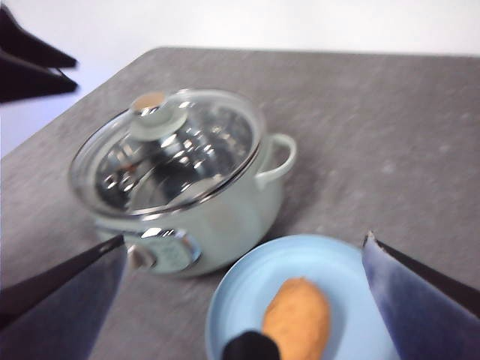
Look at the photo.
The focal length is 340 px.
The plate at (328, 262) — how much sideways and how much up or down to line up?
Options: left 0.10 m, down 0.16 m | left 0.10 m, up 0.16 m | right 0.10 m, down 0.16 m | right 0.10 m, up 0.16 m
right 0.10 m, down 0.16 m
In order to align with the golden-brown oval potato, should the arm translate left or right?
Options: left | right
right
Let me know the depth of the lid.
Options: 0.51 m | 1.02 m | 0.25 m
0.51 m
